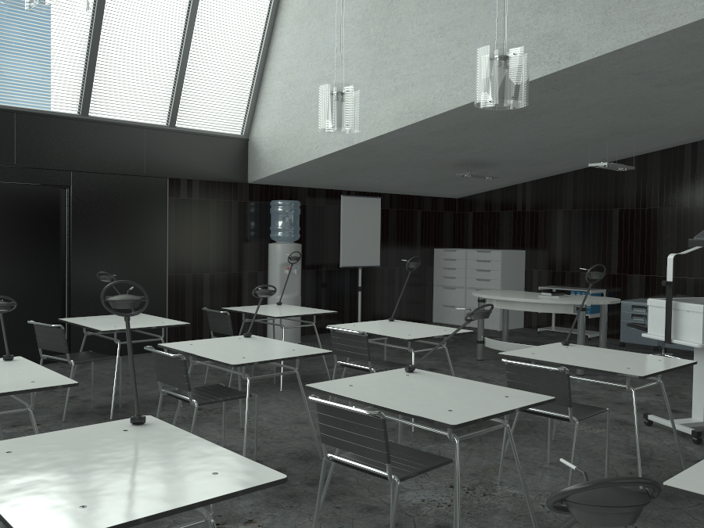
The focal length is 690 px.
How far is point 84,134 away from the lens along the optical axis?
23.8 ft

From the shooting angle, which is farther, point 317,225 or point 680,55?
point 317,225

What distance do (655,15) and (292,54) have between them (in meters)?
4.24

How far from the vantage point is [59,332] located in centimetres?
498

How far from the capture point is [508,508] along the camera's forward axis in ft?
11.4

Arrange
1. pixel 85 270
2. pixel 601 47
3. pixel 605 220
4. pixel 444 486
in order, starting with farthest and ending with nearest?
pixel 605 220, pixel 85 270, pixel 601 47, pixel 444 486

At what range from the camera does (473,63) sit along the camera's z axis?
5999 mm

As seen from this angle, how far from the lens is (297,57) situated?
786cm

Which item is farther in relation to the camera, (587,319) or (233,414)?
(587,319)

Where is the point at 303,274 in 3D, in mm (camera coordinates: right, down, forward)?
(-639, 134, 9235)

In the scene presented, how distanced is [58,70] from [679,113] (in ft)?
20.6

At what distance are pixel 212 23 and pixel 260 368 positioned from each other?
3.88 metres

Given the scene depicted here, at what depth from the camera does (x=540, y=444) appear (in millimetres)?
4548

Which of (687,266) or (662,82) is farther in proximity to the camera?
(687,266)

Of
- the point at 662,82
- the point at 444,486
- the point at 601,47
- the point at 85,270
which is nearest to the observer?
the point at 444,486

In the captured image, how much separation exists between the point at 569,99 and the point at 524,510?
13.1 ft

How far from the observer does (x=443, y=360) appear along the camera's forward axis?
7.55 metres

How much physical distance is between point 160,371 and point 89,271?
12.3ft

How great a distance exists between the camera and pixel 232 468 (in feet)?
6.86

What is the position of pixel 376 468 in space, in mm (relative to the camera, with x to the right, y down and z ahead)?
(101, 834, 2833)

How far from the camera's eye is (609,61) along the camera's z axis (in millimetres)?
5265

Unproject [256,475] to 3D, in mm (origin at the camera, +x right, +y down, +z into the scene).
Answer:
(-276, 615, 2026)

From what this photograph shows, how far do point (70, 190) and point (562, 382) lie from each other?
18.3ft
